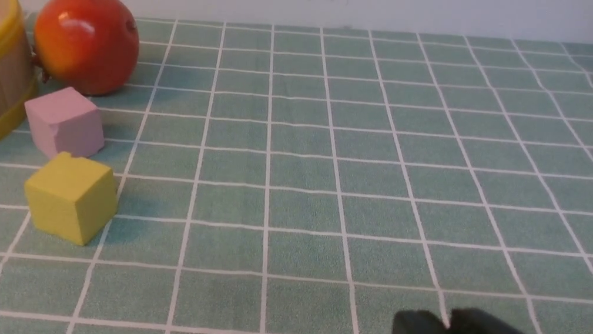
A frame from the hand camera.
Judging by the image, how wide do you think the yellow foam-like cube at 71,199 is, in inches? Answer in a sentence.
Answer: My estimate is 2.1 in.
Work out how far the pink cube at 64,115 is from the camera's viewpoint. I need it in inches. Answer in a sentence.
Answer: The camera is 13.6 in from the pink cube at 64,115.
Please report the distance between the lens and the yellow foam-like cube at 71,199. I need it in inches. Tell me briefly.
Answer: 11.3 in from the camera.
